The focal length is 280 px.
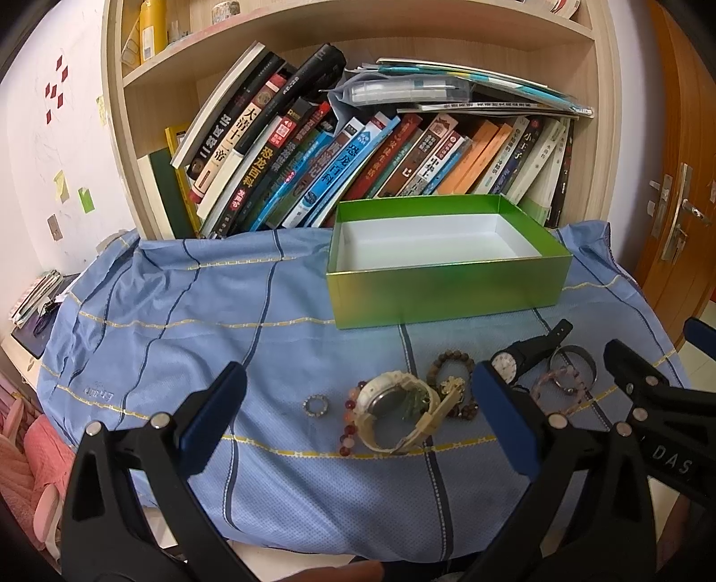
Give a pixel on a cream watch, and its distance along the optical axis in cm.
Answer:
(398, 412), 21.4 cm

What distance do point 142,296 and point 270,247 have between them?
0.832 ft

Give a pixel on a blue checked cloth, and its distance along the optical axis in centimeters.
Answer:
(224, 314), 34.0 centimeters

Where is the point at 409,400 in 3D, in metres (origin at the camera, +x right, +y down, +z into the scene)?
(0.040, 0.089, 0.198)

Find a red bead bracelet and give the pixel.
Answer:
(349, 430)

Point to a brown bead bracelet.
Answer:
[451, 372]

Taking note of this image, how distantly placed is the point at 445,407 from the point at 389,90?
0.364 meters

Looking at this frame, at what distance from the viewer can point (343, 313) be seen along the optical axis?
283 millimetres

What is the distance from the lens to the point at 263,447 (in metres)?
0.188

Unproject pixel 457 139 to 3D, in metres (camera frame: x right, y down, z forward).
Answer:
(0.150, -0.220, 0.357)

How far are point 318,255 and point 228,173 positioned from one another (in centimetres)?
20.3

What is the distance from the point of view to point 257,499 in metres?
0.150

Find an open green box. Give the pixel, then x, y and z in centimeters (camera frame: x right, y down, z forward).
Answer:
(448,278), at (8.7, -0.7, 25.7)

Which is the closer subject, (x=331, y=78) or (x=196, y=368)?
(x=196, y=368)

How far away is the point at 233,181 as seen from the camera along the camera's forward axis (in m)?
0.378

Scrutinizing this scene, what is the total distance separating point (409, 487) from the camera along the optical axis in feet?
0.519

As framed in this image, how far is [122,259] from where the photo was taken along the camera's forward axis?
0.384 meters

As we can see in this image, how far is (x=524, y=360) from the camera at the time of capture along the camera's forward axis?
0.647 feet

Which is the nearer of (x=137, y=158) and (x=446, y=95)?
(x=446, y=95)

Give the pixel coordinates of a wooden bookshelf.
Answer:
[358,28]

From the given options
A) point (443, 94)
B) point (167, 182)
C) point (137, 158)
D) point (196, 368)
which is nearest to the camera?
point (196, 368)

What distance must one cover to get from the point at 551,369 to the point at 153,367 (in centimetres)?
44.8

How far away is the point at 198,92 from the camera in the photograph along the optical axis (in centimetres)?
44.4
